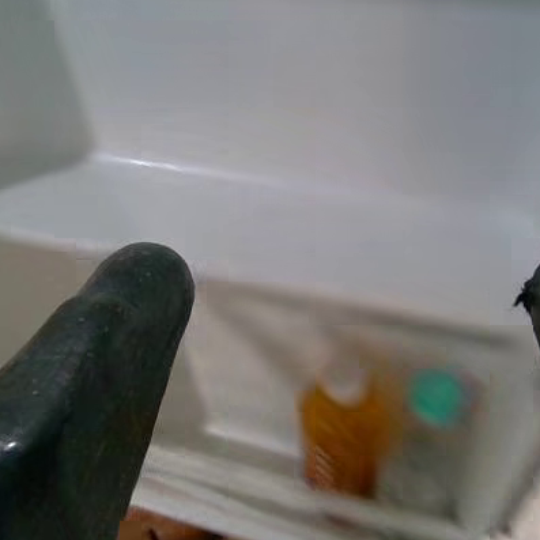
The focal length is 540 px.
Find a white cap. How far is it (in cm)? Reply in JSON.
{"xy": [344, 378], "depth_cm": 34.0}
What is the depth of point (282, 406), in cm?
40.1
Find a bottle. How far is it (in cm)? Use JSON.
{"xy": [344, 408], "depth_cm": 34.1}
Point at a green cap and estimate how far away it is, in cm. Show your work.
Pixel: (438, 395)
Edges: (439, 370), (439, 426)
Apparent span = 426 - 370 = 56 px
Actual span ≈ 3.4 cm
Depth = focal length * actual span / apparent span = 540 * 3.4 / 56 = 32.8 cm
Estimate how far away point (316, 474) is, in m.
0.377
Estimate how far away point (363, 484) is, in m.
0.370
